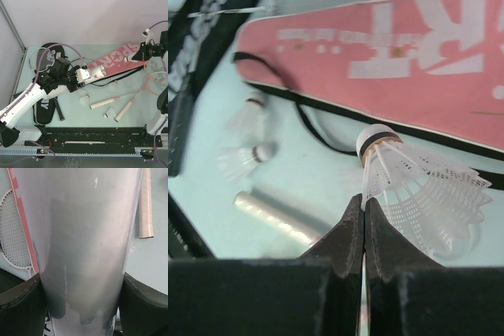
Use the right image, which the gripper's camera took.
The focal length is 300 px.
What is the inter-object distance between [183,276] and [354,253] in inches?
2.04

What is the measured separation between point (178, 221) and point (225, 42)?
350 mm

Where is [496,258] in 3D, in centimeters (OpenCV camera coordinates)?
(18.2, 10.2, 32.3)

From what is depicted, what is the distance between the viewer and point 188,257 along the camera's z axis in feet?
1.904

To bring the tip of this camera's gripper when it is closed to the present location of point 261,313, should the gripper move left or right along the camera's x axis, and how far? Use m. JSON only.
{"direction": "left", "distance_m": 0.022}

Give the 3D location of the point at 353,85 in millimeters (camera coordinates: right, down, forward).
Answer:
(25, -112, 409)

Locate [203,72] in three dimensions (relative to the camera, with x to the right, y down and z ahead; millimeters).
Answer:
(-246, -179, 591)

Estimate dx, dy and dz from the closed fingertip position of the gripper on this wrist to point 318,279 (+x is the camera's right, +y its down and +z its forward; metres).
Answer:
(-0.016, -0.005, -0.115)

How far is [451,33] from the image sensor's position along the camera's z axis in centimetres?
35.0

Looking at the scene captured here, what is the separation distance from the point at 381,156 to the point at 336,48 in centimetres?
30.3

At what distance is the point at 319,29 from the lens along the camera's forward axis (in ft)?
1.398

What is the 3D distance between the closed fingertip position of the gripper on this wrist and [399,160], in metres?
0.030

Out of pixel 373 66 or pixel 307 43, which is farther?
pixel 307 43

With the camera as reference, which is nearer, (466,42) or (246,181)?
(466,42)

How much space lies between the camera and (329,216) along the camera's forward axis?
438mm

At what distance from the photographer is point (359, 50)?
40.5 cm

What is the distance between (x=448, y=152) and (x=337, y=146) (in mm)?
160

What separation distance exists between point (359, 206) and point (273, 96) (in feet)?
1.379

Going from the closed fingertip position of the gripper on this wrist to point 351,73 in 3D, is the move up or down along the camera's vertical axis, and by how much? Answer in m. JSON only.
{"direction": "up", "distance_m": 0.144}

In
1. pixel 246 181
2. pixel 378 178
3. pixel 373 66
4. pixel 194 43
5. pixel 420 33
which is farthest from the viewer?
pixel 194 43

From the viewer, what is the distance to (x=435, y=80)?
1.180 ft

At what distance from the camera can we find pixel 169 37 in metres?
0.648

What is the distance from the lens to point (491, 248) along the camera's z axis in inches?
12.88

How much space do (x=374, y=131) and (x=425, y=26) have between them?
267 mm

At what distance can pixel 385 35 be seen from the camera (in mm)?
391

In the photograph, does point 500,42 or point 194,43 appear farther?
point 194,43

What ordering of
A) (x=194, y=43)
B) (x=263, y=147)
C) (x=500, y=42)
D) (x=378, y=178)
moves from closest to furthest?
(x=378, y=178) < (x=500, y=42) < (x=263, y=147) < (x=194, y=43)
